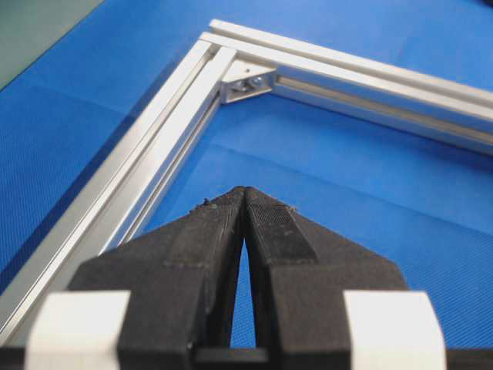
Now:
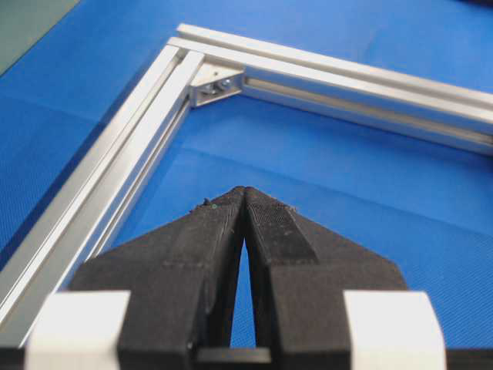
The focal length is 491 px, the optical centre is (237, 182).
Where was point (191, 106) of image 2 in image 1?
[221, 103]
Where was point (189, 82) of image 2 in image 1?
[221, 78]
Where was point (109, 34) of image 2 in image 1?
[140, 27]
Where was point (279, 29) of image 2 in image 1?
[311, 29]
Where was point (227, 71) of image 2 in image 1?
[259, 68]
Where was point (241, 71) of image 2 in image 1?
[273, 69]
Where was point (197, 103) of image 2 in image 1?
[227, 100]
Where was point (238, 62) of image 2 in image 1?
[269, 60]
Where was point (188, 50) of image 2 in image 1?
[220, 46]
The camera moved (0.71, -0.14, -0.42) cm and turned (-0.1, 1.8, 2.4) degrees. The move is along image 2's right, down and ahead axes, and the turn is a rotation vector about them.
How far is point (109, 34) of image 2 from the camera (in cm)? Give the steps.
Match in image 1: (140, 27)
Lens distortion: small
With the camera's turn undone = (140, 27) rotated by (0.1, -1.8, -2.4) degrees = (117, 30)
Disparity in x = 117 - 109 = 8 px, too small to triangulate
Depth by eye: about 37.4 cm
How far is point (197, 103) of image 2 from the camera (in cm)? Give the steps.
Match in image 1: (227, 100)
Lens distortion: small
With the camera's turn undone = (227, 100) rotated by (0.1, -1.8, -2.4) degrees = (208, 100)
Disparity in x = 208 - 197 = 11 px
Pixels from centre = 208 - 237 = -29 px
Depth = (focal length * move right - pixels from centre * move ahead) / disparity = (491 * 0.71 - (-29) * (-0.42)) / 11 = (348.61 - 12.18) / 11 = 336.43 / 11 = 30.6 cm
